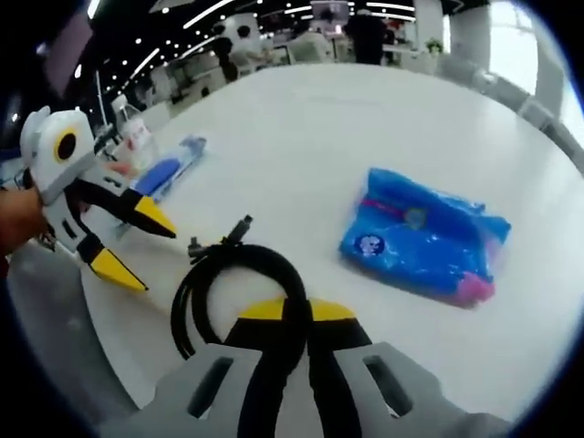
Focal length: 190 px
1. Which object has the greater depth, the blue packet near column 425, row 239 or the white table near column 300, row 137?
It would be the white table.
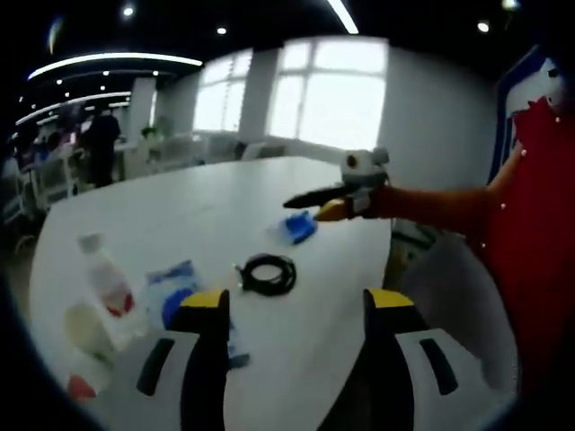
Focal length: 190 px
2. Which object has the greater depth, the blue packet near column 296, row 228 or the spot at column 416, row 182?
It would be the spot at column 416, row 182.
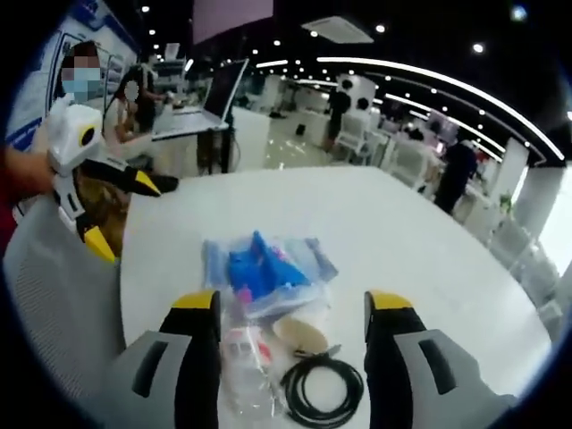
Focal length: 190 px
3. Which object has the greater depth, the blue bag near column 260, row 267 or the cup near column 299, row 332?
It would be the blue bag.
